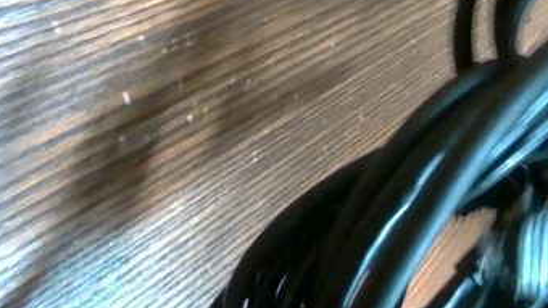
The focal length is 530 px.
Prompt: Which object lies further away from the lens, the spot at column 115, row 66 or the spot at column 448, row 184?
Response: I'd go with the spot at column 115, row 66.

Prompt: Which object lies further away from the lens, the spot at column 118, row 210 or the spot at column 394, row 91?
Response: I'd go with the spot at column 394, row 91.

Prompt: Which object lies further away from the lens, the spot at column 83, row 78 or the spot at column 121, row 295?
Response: I'd go with the spot at column 121, row 295.

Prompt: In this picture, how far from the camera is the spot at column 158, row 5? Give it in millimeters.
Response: The camera is 132 millimeters from the spot at column 158, row 5.

